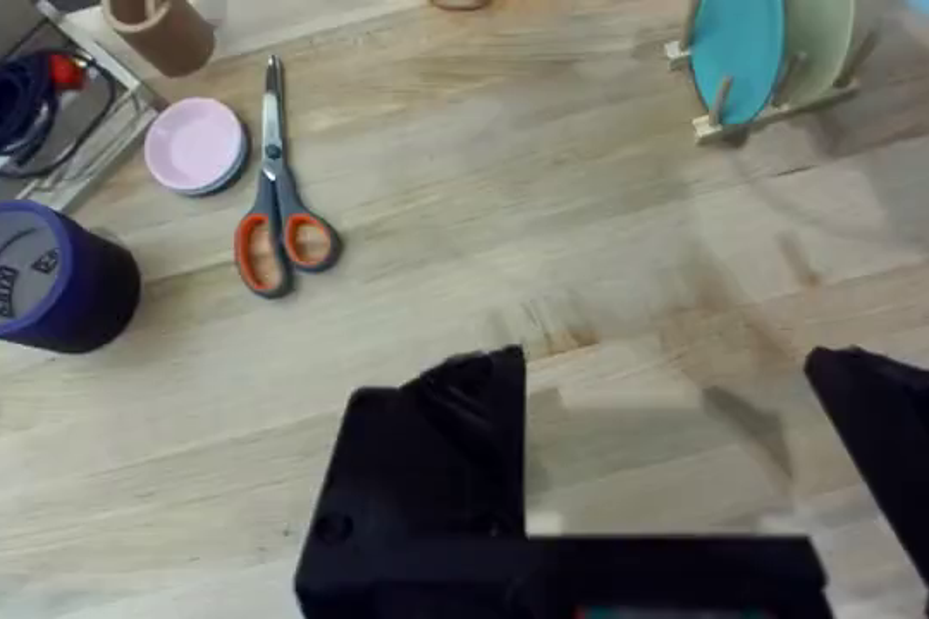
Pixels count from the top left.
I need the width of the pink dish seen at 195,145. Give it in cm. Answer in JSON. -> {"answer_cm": 7.9}
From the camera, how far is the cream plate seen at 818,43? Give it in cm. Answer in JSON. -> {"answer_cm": 41.1}
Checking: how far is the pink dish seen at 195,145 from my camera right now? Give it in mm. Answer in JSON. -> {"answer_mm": 507}
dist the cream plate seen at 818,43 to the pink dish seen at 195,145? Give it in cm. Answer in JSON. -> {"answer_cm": 47.1}
